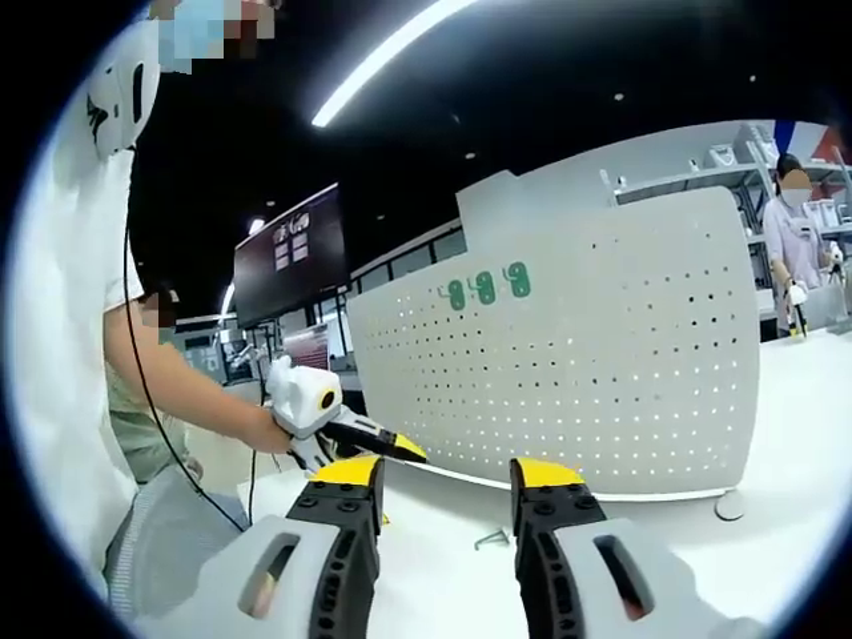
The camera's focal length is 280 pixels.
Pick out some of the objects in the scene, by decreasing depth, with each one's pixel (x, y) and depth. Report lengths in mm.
1. black monitor: [298, 257]; 793 mm
2. white pegboard: [619, 346]; 273 mm

